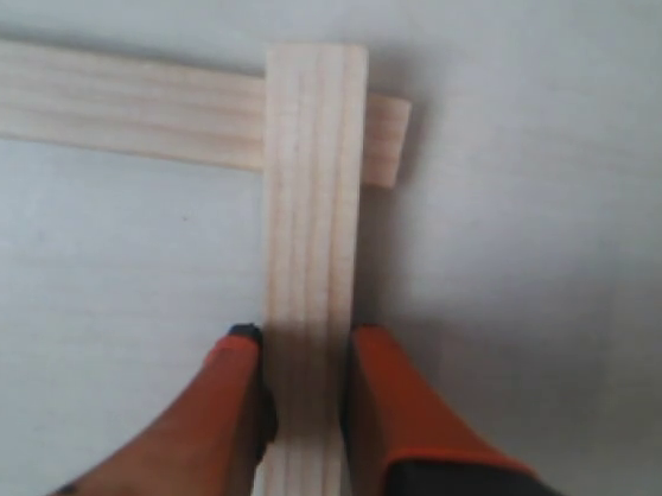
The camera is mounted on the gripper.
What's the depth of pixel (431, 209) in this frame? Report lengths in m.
Somewhere near 0.121 metres.
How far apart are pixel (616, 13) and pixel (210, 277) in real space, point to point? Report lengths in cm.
I get 9.5 centimetres.
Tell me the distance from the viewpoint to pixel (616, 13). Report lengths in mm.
Somewhere near 111 millimetres.
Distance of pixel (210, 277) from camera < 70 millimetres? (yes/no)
No
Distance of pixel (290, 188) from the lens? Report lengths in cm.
Close to 10.0 centimetres.
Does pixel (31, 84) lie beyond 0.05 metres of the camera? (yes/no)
Yes
